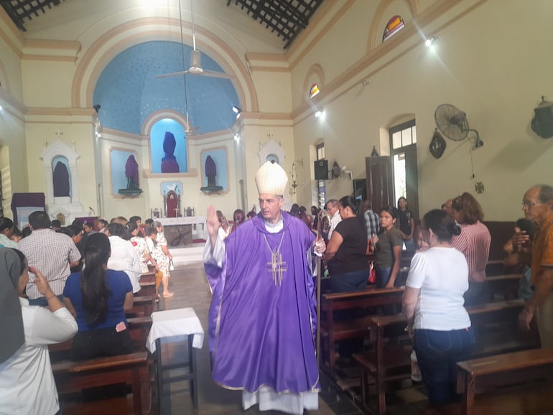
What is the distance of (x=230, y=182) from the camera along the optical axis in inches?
671

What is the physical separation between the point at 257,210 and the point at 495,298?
9.71 meters

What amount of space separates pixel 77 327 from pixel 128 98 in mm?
16011

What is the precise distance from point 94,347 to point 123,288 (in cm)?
42

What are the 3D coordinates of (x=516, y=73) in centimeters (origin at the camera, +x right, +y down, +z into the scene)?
(343, -191, 551)

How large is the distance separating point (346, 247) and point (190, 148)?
15.5 meters

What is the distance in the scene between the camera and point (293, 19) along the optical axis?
13.0m

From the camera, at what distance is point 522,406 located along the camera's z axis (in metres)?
2.15

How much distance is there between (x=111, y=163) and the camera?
51.5 feet

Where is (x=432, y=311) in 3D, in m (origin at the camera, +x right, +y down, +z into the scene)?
(0.89, 0.59, 2.20)

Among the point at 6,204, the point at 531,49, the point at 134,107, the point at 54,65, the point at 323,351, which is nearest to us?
the point at 323,351

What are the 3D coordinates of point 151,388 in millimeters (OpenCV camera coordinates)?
(-1074, 1563, 3330)

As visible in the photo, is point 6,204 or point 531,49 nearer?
point 531,49

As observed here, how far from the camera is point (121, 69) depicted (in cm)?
1494

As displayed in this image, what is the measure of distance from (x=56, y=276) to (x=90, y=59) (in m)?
11.5

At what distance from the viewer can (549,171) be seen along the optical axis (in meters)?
5.06

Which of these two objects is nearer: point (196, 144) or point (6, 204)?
point (6, 204)

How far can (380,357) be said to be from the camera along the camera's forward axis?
2.87 m

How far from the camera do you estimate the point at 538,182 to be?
524cm

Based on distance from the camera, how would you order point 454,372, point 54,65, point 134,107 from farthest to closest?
point 134,107 → point 54,65 → point 454,372

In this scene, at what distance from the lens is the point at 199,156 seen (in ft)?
59.5

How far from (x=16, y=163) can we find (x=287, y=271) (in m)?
11.7
